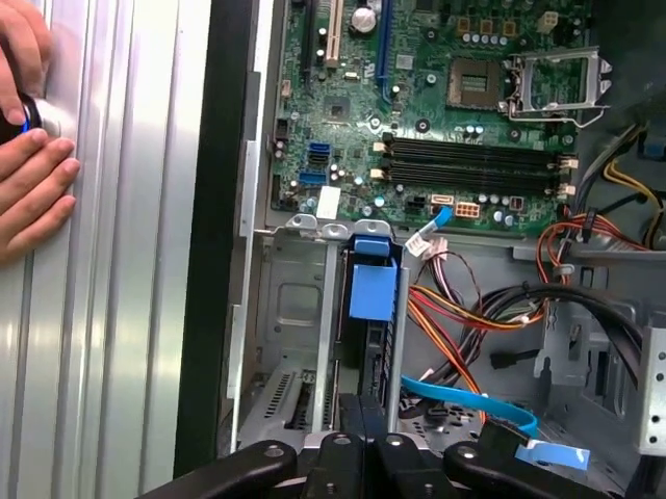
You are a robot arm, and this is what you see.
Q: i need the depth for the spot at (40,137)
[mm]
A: Approximately 341 millimeters
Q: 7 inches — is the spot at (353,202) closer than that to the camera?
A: No
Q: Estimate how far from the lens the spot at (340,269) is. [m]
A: Approximately 0.207 meters
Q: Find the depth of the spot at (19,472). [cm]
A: Approximately 36.9 centimeters
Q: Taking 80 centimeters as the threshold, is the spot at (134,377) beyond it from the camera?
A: No
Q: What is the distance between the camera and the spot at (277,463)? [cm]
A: Approximately 9.8 centimeters
